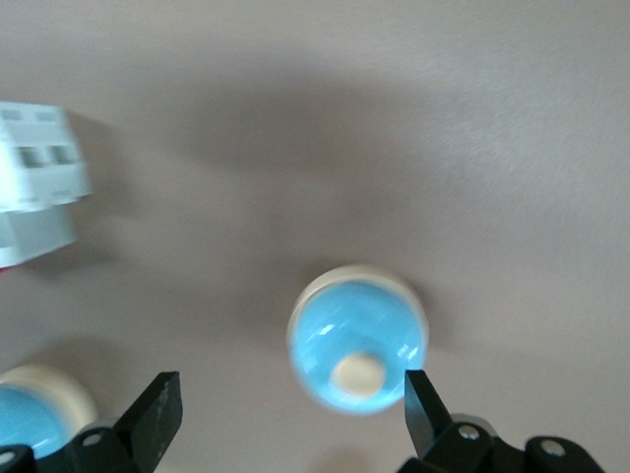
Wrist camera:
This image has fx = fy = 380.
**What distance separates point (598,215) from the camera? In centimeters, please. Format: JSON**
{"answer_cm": 16.2}

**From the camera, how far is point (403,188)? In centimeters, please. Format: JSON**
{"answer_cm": 16.8}

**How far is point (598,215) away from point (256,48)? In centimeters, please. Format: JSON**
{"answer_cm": 16.2}

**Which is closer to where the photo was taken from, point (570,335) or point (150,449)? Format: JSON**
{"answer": "point (150,449)"}

